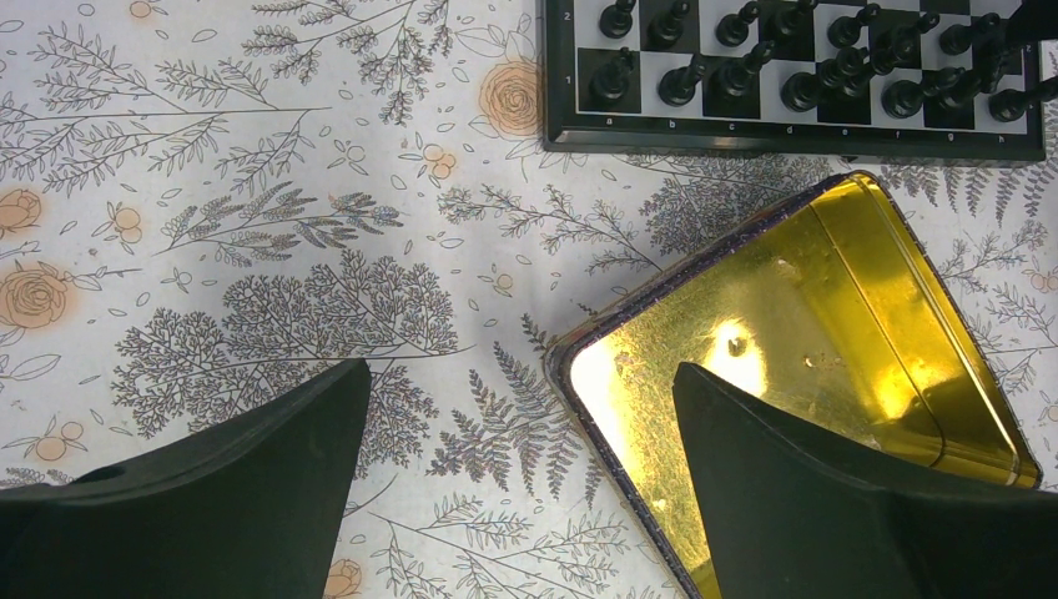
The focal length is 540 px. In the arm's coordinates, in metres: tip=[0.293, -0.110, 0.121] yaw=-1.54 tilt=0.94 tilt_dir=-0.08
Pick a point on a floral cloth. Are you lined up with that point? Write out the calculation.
Floral cloth: at (292, 205)
Spot straight below the gripper: (491, 358)
Error right in the picture ≈ -0.095 m
Error up in the picture ≈ 0.072 m
Picture right, in the arm's axes = (cos(yaw), sin(yaw)) = (cos(-1.54), sin(-1.54)) = (0.031, -1.000)
Picture up, in the arm's axes = (-sin(yaw), cos(yaw)) = (1.000, 0.031)
Move = error right × picture right + error up × picture up = -0.095 × (0.031, -1.000) + 0.072 × (1.000, 0.031) = (0.069, 0.097) m
Goal = tip + move = (0.293, -0.110) + (0.069, 0.097) = (0.362, -0.013) m
Length of the move = √(0.069² + 0.097²) = 0.119 m
Lined up (within 0.02 m)? 0.119 ≥ 0.02, so no
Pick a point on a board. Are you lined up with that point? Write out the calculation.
Board: at (747, 124)
Spot straight below the gripper: (491, 358)
Error right in the picture ≈ 0.126 m
Error up in the picture ≈ 0.117 m
Picture right, in the arm's axes = (cos(yaw), sin(yaw)) = (cos(-1.54), sin(-1.54)) = (0.031, -1.000)
Picture up, in the arm's axes = (-sin(yaw), cos(yaw)) = (1.000, 0.031)
Move = error right × picture right + error up × picture up = 0.126 × (0.031, -1.000) + 0.117 × (1.000, 0.031) = (0.121, -0.122) m
Goal = tip + move = (0.293, -0.110) + (0.121, -0.122) = (0.414, -0.232) m
Length of the move = √(0.121² + (-0.122)²) = 0.172 m
Lined up (within 0.02 m)? 0.172 ≥ 0.02, so no
